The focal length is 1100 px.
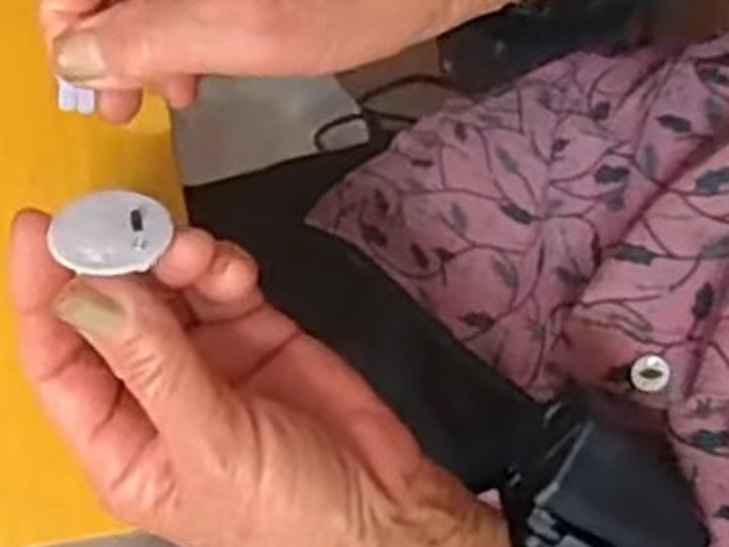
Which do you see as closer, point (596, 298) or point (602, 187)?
point (596, 298)

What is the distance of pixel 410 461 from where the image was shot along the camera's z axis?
1.056ft

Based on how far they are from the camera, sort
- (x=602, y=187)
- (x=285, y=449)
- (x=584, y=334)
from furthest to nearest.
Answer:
(x=602, y=187), (x=584, y=334), (x=285, y=449)

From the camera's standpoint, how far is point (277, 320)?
338 millimetres

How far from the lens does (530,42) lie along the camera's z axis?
1.271 ft

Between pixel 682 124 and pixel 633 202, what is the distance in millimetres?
34

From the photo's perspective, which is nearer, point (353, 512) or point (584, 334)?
point (353, 512)

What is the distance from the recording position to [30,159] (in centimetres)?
38.1

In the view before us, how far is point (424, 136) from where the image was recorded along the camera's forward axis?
52.1cm

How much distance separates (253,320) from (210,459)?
0.061m

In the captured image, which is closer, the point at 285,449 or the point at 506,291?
the point at 285,449

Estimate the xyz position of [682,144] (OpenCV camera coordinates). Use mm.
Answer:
(118, -47, 421)

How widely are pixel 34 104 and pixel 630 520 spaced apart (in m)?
0.242

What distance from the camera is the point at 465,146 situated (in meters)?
0.505

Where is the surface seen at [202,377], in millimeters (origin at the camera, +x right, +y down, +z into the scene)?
(-43, 28, 293)

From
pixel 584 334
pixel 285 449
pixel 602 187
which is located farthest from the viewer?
pixel 602 187

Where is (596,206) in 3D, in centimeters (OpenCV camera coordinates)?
(9.2, -2.6, 45.1)

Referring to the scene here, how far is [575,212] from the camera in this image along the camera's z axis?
455mm

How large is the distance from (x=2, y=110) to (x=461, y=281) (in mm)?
201

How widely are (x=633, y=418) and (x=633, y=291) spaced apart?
0.045m

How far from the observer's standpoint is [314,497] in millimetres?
293

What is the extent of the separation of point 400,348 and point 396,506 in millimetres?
182

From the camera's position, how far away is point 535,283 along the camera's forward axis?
1.516 feet
